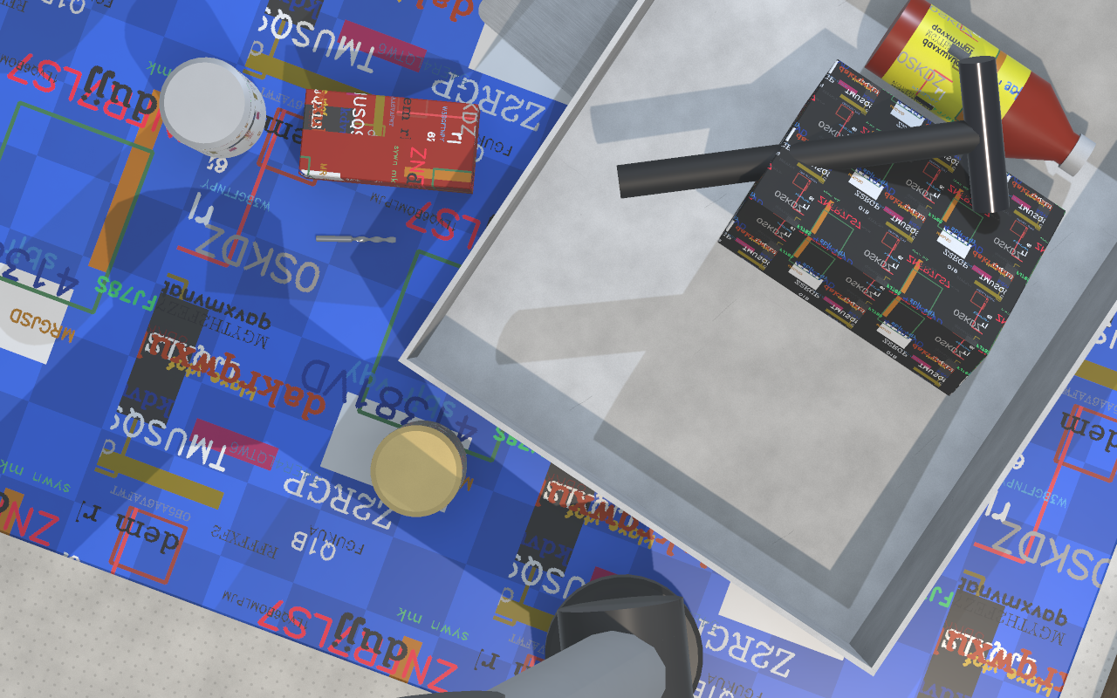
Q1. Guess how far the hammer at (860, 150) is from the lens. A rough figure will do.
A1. approx. 7 feet

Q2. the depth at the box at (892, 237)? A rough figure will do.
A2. approx. 7 feet

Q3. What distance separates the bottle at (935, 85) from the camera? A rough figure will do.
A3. approx. 7 feet

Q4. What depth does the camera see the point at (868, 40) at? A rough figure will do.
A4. approx. 8 feet

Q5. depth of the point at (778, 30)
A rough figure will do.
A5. approx. 8 feet

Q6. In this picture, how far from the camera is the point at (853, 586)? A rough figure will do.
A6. approx. 8 feet

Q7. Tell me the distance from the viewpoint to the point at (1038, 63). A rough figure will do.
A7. approx. 8 feet

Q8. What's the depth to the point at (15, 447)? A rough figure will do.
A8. approx. 8 feet

